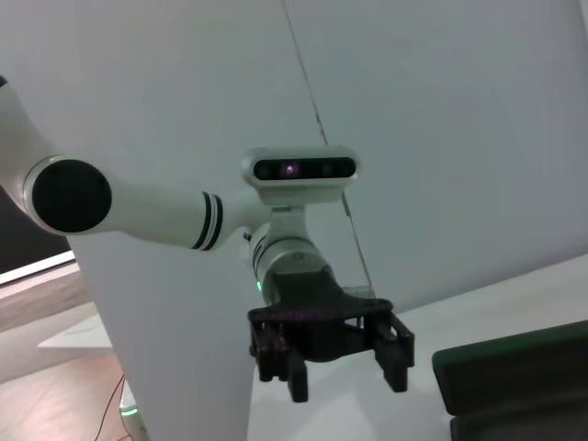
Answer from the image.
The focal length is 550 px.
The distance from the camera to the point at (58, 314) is 3475 mm.
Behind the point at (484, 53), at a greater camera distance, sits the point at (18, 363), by 2116 mm.
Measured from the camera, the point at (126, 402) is 1756 mm away.
